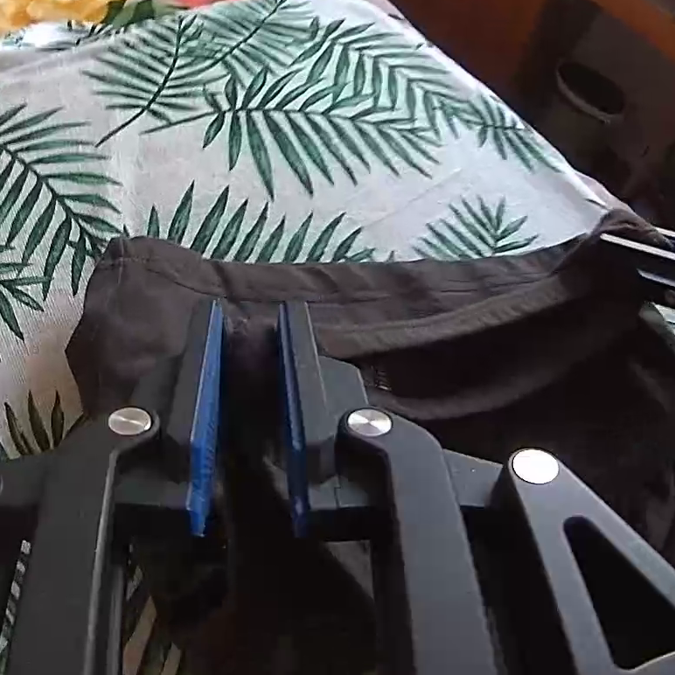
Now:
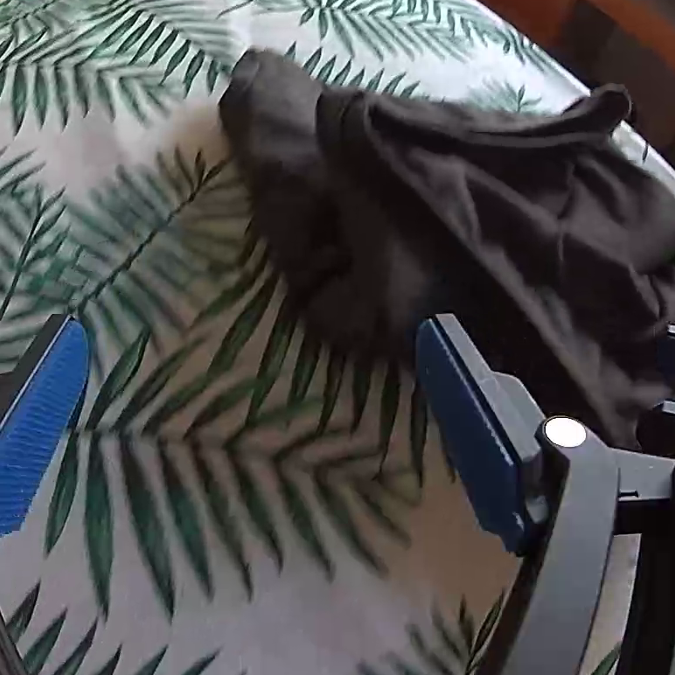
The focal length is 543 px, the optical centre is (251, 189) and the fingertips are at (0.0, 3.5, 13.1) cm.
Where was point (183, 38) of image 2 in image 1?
[48, 193]
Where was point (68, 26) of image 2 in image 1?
out of view
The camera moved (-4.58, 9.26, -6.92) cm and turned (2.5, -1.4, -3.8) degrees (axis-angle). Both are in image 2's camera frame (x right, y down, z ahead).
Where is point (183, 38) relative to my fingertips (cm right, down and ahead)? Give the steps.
Same point in image 1: (48, 193)
Lens distortion: small
With the camera's turn undone = (48, 193) rotated by (-2.5, 1.4, 3.8) degrees = (62, 204)
Shift in y = 204 - 38 = 166 px
Pixels from centre = 204 - 189 = 15 px
Depth = (focal length × move down - pixels from centre × move ahead) / shift = (543 × 9.26 - 15 × (-6.92)) / 166 = (5028.18 - (-103.8)) / 166 = 5131.98 / 166 = 30.9 cm
Right of the camera ≈ -4.0 cm
Down from the camera ≈ -8.9 cm
From the fingertips = (right, down, depth) - fingertips = (-4.0, -8.9, 30.9) - (0.0, 3.5, 13.1) = (-4.0, -12.4, 17.8) cm
Between the fingers? no
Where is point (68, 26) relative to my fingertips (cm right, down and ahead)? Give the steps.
Same point in image 1: out of view, so can't triangulate
Depth by eye ≈ 29.8 cm
Right of the camera ≈ -10.8 cm
Down from the camera ≈ -9.7 cm
From the fingertips = (right, down, depth) - fingertips = (-10.8, -9.7, 29.8) - (0.0, 3.5, 13.1) = (-10.8, -13.2, 16.7) cm
Between the fingers? no
